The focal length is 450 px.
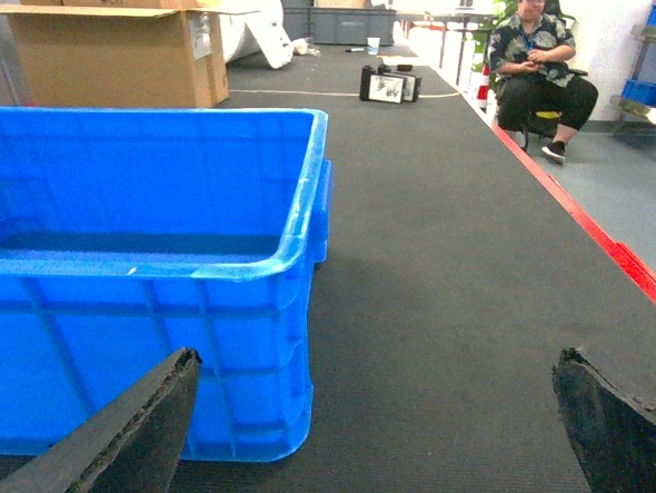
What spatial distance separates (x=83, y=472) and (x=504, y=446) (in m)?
0.330

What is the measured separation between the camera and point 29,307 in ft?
0.793

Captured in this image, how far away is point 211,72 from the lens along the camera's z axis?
1.203 metres

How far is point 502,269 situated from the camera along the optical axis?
1.757 feet

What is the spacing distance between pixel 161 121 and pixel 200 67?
0.710 meters

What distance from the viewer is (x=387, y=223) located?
64.9 cm

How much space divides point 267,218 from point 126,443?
490 mm

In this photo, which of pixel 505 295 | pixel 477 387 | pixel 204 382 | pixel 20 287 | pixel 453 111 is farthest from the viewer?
pixel 453 111

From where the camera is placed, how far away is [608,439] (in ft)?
0.265

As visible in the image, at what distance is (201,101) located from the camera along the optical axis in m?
1.153

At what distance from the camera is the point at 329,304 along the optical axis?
1.562ft

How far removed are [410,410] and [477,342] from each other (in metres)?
0.110

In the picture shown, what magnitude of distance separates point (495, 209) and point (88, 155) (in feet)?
1.861

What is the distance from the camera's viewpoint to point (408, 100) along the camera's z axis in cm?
130.3

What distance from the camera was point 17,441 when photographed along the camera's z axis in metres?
0.305

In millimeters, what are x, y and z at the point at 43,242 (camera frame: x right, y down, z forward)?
(-354, -5, 564)

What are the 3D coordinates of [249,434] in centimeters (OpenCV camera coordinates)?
(-5.2, 12.7, 29.7)

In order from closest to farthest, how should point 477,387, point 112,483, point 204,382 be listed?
point 112,483 < point 204,382 < point 477,387

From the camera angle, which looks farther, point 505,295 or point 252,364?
point 505,295

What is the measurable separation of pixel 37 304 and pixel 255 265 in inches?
4.72

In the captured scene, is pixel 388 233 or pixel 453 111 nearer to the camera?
pixel 388 233

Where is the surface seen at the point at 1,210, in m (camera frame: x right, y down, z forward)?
(-0.403, -0.044, 0.560)

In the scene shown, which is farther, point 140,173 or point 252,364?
point 140,173
